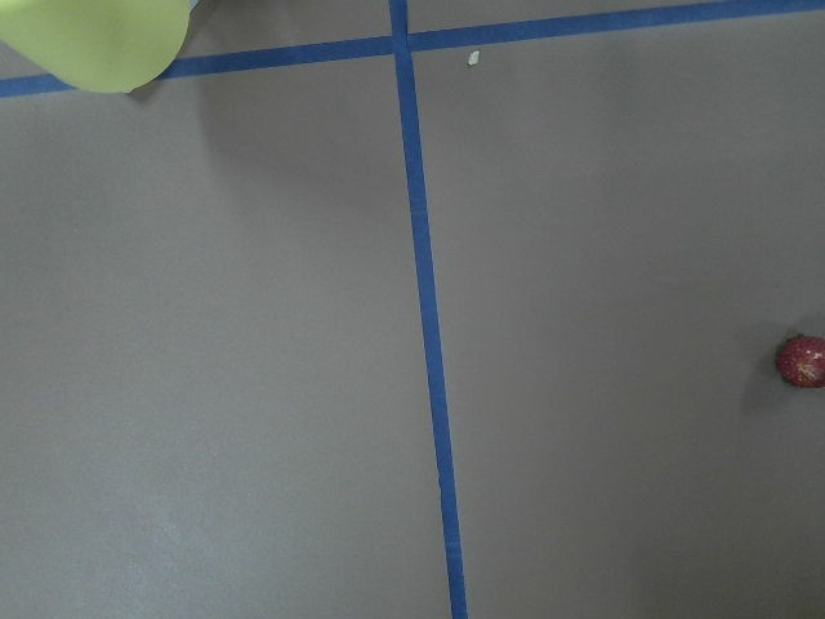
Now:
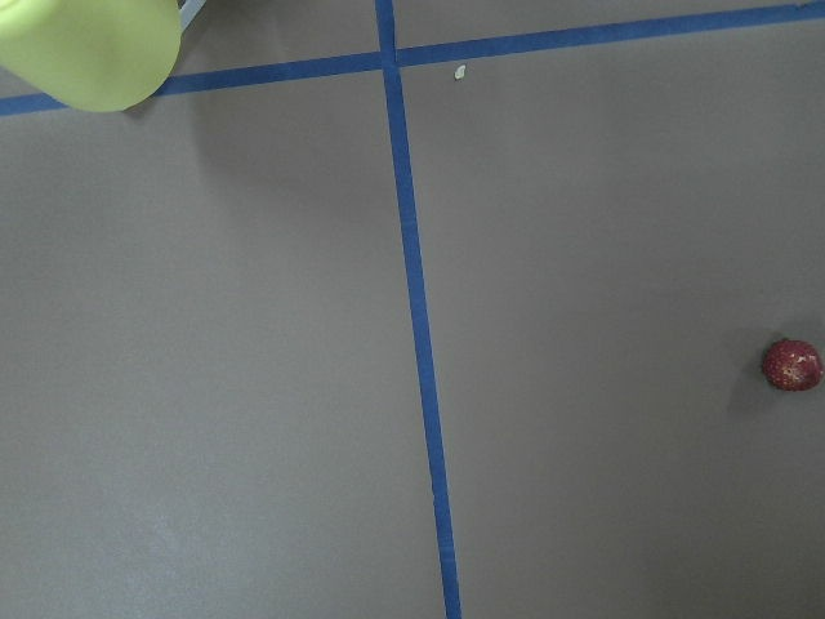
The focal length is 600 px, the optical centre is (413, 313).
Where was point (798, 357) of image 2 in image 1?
[814, 354]
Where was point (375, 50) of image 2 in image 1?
[387, 35]
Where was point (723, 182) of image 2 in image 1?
[741, 174]
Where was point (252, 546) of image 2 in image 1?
[255, 539]
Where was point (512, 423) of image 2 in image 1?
[521, 418]
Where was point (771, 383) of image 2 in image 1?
[786, 380]
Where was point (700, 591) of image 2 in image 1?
[708, 589]
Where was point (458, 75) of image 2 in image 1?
[471, 61]
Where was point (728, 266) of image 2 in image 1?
[744, 260]
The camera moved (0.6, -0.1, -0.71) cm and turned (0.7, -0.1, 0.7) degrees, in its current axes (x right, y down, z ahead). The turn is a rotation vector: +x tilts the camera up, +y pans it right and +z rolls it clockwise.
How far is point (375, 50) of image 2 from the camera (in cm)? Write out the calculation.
In image 1: (387, 35)
Lens distortion: small
With the camera's turn undone = (387, 35) rotated by (-0.7, 0.1, -0.7) degrees = (385, 44)
Shift in x = 385 - 375 = 10 px
Pixels from centre = 385 - 413 = -28 px
Depth = (focal length · move right - pixels from centre · move ahead) / shift = (600 · 0.6 - (-28) · (-0.71)) / 10 = (360 - 19.88) / 10 = 340.12 / 10 = 34.0 cm
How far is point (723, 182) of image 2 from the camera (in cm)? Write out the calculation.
In image 1: (741, 174)
Lens distortion: small
With the camera's turn undone = (741, 174) rotated by (-0.7, 0.1, -0.7) degrees = (740, 178)
Shift in x = 740 - 723 = 17 px
Pixels from centre = 740 - 413 = 327 px
Depth = (focal length · move right - pixels from centre · move ahead) / shift = (600 · 0.6 - 327 · (-0.71)) / 17 = (360 - (-232.17)) / 17 = 592.17 / 17 = 34.8 cm
